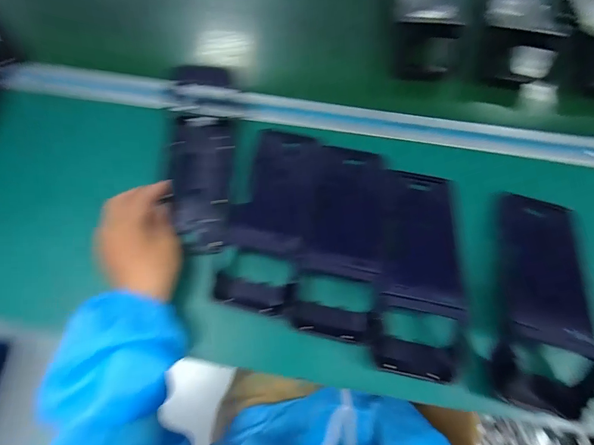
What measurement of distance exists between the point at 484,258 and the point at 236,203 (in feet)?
0.905

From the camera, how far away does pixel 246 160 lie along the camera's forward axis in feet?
1.313

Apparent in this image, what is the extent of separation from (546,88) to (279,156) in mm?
416

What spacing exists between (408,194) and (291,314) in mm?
194

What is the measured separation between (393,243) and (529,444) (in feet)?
2.819

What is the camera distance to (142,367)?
0.917ft

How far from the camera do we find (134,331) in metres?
0.280

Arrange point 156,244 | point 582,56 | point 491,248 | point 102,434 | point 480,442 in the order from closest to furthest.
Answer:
point 102,434
point 156,244
point 491,248
point 582,56
point 480,442

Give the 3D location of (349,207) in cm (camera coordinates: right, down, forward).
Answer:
(5.7, -1.6, 38.2)

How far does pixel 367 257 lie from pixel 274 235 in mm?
98

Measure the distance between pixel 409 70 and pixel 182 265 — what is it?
468 millimetres

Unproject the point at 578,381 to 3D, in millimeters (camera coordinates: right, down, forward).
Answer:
(269, 153, 349)

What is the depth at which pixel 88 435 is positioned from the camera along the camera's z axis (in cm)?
25.4

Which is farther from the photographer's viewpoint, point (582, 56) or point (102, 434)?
point (582, 56)

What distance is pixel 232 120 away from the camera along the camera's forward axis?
43.3cm

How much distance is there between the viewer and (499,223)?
1.356ft

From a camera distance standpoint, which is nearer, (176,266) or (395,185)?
(176,266)

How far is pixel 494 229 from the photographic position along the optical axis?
1.346 feet

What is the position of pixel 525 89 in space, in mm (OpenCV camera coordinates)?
(321, -189, 508)

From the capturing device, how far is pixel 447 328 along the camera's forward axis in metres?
0.358

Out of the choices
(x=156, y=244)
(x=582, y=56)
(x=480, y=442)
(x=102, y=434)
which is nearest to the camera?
(x=102, y=434)

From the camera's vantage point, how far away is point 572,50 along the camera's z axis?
504 millimetres

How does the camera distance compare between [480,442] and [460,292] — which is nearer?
[460,292]
